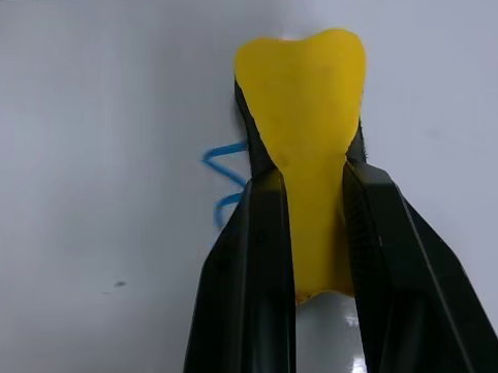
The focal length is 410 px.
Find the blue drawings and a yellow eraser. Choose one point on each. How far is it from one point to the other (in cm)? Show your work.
Blue drawings: at (226, 174), depth ≈ 11.7 cm
Yellow eraser: at (302, 123), depth ≈ 10.4 cm
Difference across the image ≈ 2.5 cm
Depth difference = 11.7 − 10.4 = 1.3 cm
Distance = √(difference across the image² + depth difference²) = √(2.5² + 1.3²) = 2.8 cm
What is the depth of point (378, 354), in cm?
6.9
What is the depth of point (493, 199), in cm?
11.6
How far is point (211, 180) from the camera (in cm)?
11.7
